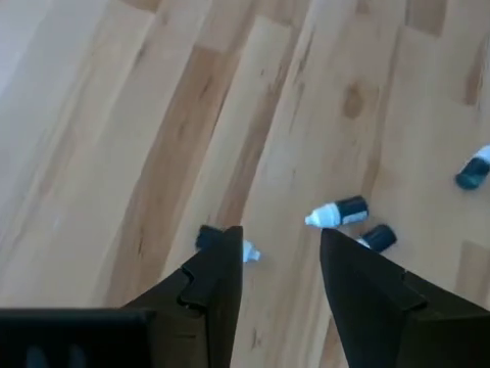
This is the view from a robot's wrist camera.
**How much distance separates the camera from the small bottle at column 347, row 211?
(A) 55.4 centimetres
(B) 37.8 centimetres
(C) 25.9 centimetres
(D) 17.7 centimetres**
C

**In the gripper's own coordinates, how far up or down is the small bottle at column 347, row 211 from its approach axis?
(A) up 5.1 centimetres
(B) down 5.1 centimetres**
B

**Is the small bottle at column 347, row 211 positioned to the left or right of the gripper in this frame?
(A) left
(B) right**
B

